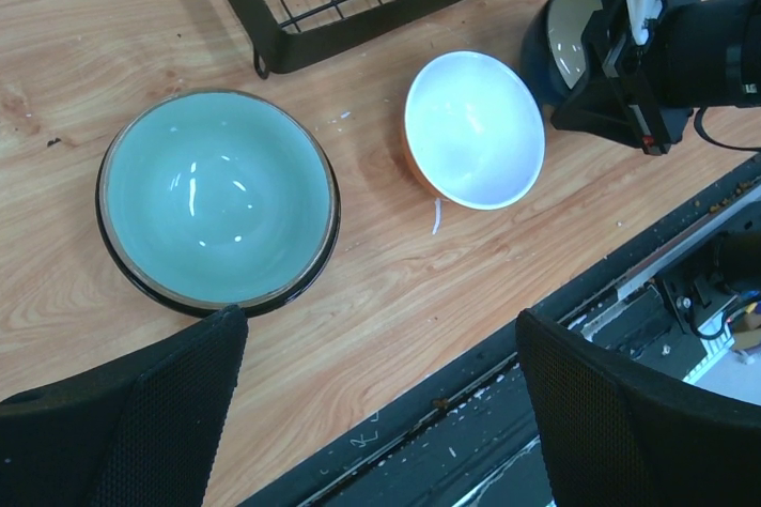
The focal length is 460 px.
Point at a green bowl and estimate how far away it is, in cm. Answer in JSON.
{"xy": [217, 188], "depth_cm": 28.1}
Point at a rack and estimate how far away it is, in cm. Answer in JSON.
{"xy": [301, 15], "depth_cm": 33.9}
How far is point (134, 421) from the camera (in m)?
0.08
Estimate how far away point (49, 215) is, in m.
0.28
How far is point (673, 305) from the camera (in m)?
0.46
